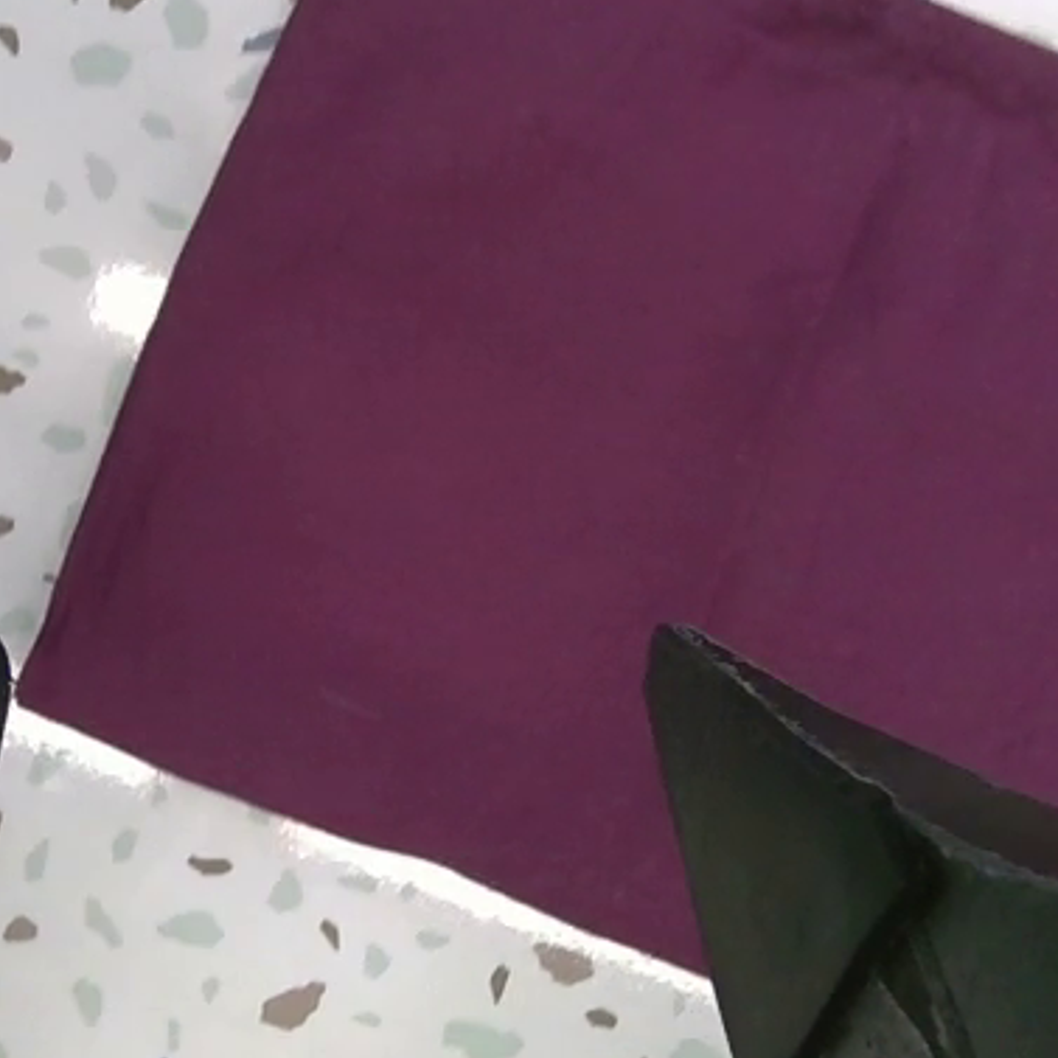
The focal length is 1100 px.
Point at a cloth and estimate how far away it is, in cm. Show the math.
Location: (646, 270)
Endpoints: (581, 925), (934, 8)
Size in pixels = sqrt((934 - 581)^2 + (925 - 8)^2) = 983 px
Physical size: about 31.8 cm
Depth = focal length * physical size / size in pixels = 1100 * 31.8 / 983 = 35.6 cm
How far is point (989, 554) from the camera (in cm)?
35.3
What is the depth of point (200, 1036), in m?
0.35
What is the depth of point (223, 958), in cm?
35.4
